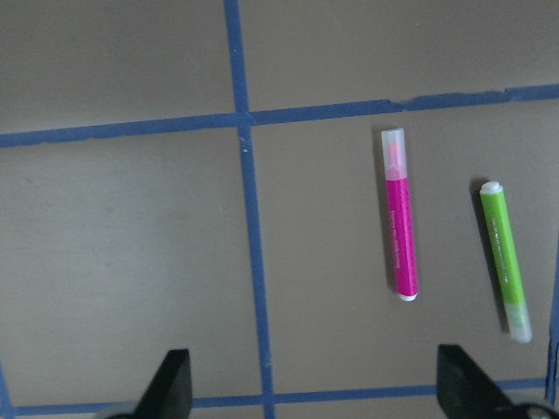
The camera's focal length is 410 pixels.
1. I'm curious how long the pink pen is. No need to be exact.
At full length, the pink pen measures close to 0.13 m.
2. What distance separates the pink pen from the camera? No need to be exact.
The estimated depth of the pink pen from the camera is 0.29 m.
